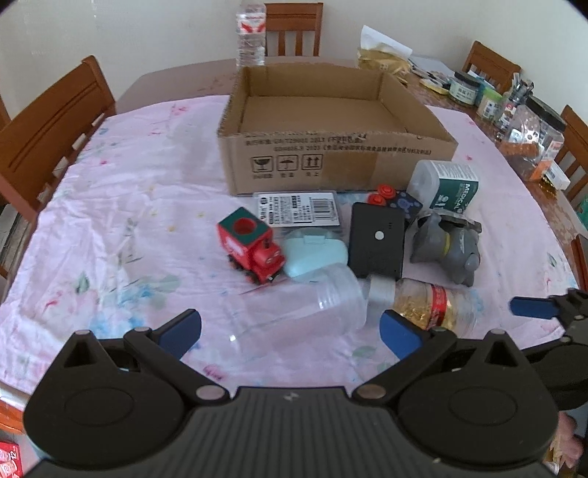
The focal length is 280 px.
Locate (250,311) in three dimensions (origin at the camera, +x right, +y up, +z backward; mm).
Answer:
(-32, -51, -212)

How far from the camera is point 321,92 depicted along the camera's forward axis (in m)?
0.415

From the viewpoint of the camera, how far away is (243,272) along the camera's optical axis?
234 millimetres

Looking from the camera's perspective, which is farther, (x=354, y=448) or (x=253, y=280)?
(x=253, y=280)

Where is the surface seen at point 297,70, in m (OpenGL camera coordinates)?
(0.010, 0.289, -0.380)

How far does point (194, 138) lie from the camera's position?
34.9 cm

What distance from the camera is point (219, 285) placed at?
22.6cm

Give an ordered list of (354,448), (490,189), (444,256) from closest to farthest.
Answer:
(354,448)
(444,256)
(490,189)

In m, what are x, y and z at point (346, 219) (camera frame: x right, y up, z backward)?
(0.056, 0.028, -0.273)

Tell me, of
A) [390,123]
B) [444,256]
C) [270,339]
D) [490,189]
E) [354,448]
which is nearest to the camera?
[354,448]

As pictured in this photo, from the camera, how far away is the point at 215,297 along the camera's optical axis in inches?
8.63

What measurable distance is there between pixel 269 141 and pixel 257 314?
149 millimetres

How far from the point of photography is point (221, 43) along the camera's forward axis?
3.334 ft

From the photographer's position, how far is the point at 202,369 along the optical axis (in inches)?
7.21

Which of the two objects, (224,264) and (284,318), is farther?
(224,264)

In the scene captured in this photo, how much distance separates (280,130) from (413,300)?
27.6 cm

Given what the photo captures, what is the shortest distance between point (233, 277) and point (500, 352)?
203 millimetres

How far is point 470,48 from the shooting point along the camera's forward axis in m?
1.028

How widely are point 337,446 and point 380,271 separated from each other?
197 mm

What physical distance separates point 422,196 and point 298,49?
1.194m

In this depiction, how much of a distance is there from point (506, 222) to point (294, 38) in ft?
4.009

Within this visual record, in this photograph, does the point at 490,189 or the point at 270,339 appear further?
the point at 490,189

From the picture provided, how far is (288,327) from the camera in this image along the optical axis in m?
0.205
